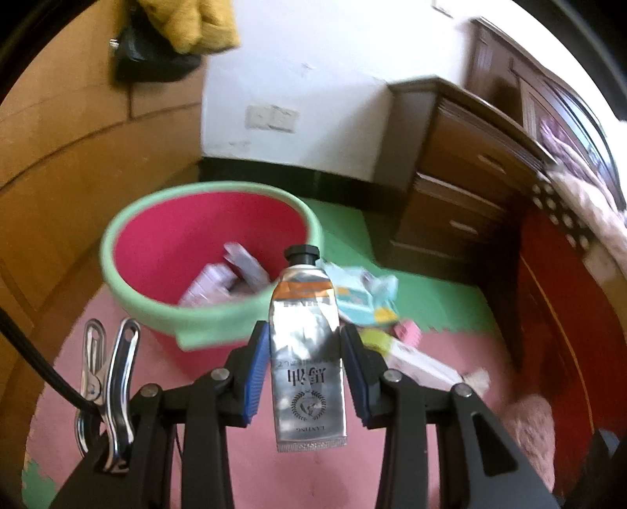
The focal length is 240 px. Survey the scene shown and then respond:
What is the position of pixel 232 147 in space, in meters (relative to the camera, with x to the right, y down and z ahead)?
(-0.271, -0.460, 0.812)

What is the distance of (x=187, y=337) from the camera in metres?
0.169

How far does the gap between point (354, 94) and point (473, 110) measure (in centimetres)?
44.8

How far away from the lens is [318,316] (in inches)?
4.80

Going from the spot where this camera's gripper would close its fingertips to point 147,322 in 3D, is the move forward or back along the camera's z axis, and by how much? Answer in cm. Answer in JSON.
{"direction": "forward", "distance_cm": 3.5}

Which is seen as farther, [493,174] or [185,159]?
[185,159]

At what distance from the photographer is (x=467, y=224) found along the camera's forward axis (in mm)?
531

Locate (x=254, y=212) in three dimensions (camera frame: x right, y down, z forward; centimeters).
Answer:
(-7.2, -8.3, 35.0)

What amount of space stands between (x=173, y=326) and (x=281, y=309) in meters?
0.105

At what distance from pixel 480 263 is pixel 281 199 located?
66.8 centimetres

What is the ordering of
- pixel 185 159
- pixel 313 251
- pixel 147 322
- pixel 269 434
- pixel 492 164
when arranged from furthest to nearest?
pixel 185 159
pixel 492 164
pixel 269 434
pixel 147 322
pixel 313 251

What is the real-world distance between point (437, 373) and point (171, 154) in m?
0.883

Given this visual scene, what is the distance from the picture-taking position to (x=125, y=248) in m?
0.233

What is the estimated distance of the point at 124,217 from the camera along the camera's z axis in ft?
0.752

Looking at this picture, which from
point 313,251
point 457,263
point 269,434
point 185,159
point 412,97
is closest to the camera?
point 313,251

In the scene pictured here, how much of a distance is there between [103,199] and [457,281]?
996 millimetres

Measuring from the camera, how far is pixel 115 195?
0.406 meters

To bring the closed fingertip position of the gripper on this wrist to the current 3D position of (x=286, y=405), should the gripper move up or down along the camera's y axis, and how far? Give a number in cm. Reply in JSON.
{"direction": "down", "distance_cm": 3.6}

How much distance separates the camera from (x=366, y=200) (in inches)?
34.52

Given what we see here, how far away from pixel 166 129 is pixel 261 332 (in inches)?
27.60

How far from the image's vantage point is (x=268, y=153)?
82.3cm

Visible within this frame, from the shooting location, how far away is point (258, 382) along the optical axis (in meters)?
0.089

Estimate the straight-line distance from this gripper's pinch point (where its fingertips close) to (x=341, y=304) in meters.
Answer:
0.379

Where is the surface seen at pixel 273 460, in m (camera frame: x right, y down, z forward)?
(-0.044, 0.289, 0.272)

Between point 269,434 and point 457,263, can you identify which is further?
point 457,263

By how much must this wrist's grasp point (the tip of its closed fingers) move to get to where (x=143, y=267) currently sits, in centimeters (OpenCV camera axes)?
(-22.3, -3.5, 15.3)

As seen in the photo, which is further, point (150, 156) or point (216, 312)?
point (150, 156)
